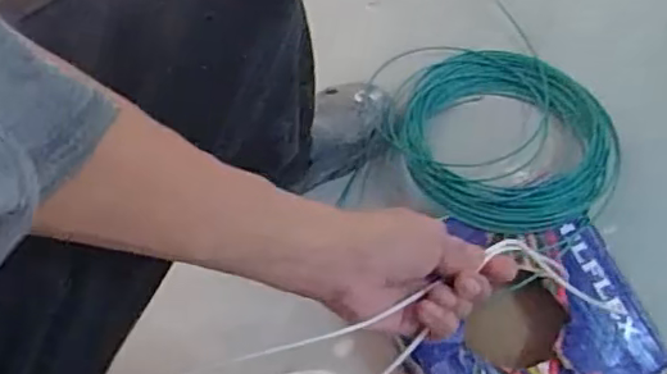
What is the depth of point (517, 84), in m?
0.917
